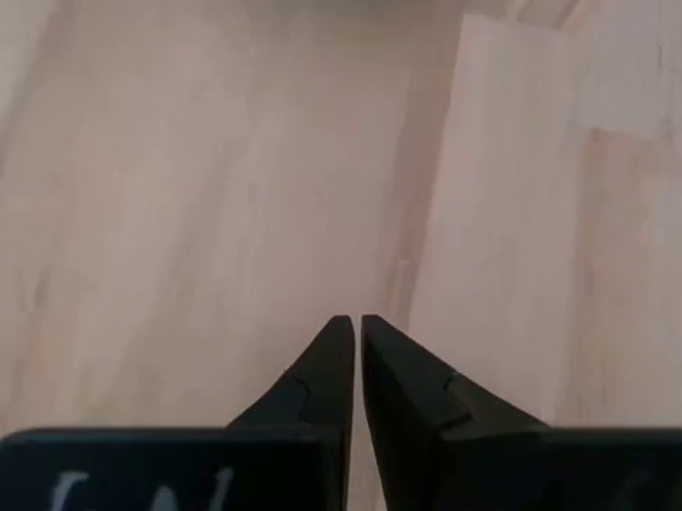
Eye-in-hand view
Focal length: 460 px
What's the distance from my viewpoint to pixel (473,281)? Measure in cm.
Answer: 14.1 centimeters
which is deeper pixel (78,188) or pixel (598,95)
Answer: pixel (598,95)
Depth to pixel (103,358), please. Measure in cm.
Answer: 12.7 centimeters
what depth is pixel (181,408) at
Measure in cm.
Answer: 12.6 centimeters
